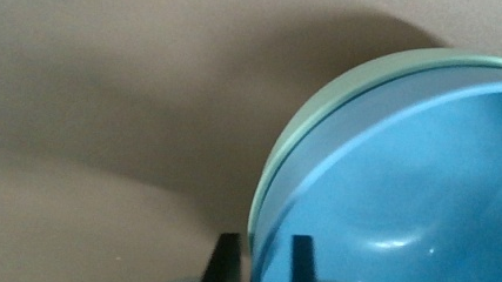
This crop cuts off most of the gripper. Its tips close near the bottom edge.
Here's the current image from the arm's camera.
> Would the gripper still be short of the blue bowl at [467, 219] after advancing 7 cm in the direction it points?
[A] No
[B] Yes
A
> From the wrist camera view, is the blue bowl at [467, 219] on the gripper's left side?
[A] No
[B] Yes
A
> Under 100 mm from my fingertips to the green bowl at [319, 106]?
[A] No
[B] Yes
B
